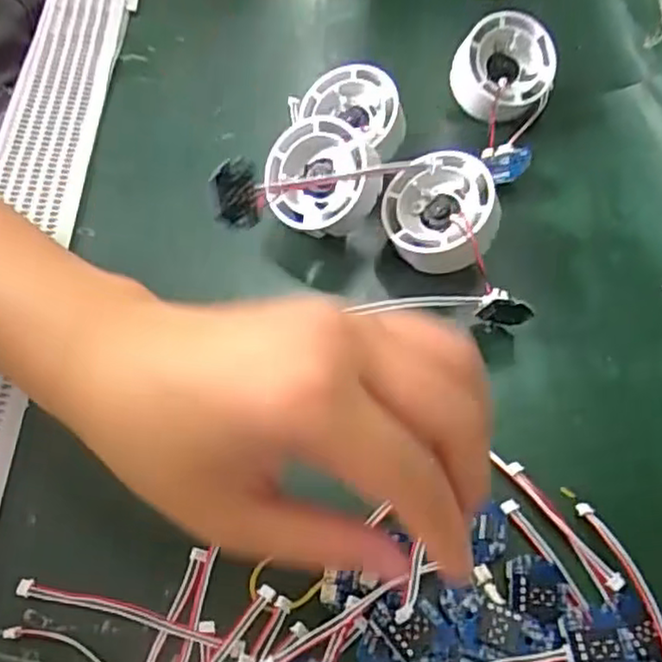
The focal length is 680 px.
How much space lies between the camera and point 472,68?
0.412 m

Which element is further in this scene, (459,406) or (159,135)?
(159,135)

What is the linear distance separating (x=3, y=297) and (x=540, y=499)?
22.1 centimetres

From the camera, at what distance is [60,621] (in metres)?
0.242

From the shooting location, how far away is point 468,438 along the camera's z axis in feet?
0.617

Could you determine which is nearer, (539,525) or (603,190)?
(539,525)

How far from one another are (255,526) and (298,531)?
0.013 metres

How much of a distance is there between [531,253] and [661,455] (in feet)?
0.389

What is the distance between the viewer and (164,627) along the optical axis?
24.2cm

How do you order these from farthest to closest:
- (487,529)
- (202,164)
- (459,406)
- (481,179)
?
(202,164) → (481,179) → (487,529) → (459,406)

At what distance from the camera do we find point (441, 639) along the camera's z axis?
242 mm

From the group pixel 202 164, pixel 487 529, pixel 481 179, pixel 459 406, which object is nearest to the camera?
pixel 459 406

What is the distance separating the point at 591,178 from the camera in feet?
1.330

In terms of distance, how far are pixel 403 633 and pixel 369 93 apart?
275mm

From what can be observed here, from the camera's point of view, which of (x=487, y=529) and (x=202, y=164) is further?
(x=202, y=164)

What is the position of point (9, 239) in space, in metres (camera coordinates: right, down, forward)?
(-0.113, -0.032, 0.234)

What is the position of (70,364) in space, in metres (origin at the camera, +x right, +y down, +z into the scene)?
(-0.075, 0.010, 0.189)

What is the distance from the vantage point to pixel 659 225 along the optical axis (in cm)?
38.1

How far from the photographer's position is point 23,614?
0.793 ft

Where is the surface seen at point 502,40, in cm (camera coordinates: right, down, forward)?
(9.7, -16.6, 41.9)

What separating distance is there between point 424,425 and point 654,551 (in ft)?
0.510

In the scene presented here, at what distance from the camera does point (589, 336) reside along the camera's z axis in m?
0.339

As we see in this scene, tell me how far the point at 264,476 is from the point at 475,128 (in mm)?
312
